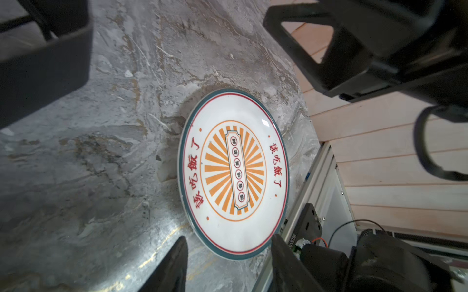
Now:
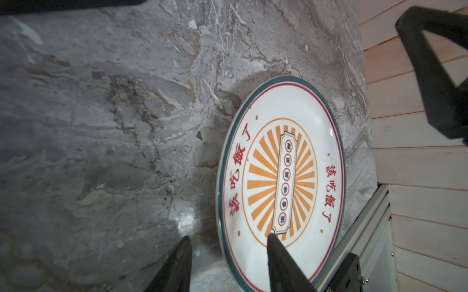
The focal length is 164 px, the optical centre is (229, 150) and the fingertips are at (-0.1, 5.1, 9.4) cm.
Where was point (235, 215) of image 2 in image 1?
[201, 206]
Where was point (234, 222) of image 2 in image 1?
[202, 211]
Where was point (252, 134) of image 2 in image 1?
[200, 143]
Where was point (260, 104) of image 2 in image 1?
[200, 119]
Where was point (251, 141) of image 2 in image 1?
[200, 149]
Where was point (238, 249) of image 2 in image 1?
[210, 229]
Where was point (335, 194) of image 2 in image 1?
[280, 164]
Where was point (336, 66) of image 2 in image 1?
[261, 61]
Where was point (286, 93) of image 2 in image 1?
[220, 103]
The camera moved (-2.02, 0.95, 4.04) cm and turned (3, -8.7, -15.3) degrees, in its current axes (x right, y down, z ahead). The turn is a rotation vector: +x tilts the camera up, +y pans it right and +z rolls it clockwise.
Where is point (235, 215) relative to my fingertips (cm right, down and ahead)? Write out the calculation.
Match in image 1: (201, 206)
Lens distortion: small
Corrected for the turn = (201, 206) rotated by (-3, 8.7, 15.3) degrees = (211, 208)
Parallax in x = 211 - 235 = -24 px
Pixels from centre = 211 - 229 = -18 px
Depth = (focal length * move right - pixels from centre * move ahead) / parallax = (164 * (-2.02) - (-18) * 4.04) / (-24) = (-331.28 - (-72.72)) / (-24) = -258.56 / (-24) = 10.8 cm
Right of the camera: about 0.4 cm
Down from the camera: about 4.0 cm
From the fingertips = (right, down, depth) - fingertips = (0.4, 4.0, 10.8) - (-0.1, 5.1, 9.4) = (0.5, -1.1, 1.4) cm
If I closed now, would that point be between the fingertips? no
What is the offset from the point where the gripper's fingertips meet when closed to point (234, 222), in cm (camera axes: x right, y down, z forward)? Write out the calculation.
Match in image 1: (202, 211)
Lens distortion: small
Corrected for the turn = (202, 211) rotated by (-3, 8.7, 15.3) degrees = (210, 213)
Parallax in x = 210 - 234 = -24 px
Pixels from centre = 210 - 229 = -19 px
Depth = (focal length * move right - pixels from centre * move ahead) / parallax = (164 * (-2.02) - (-19) * 4.04) / (-24) = (-331.28 - (-76.76)) / (-24) = -254.52 / (-24) = 10.6 cm
Right of the camera: about 0.3 cm
Down from the camera: about 4.4 cm
From the fingertips = (right, down, depth) - fingertips = (0.3, 4.4, 10.6) - (-0.1, 5.1, 9.4) = (0.4, -0.7, 1.2) cm
If I closed now, would that point be between the fingertips? maybe
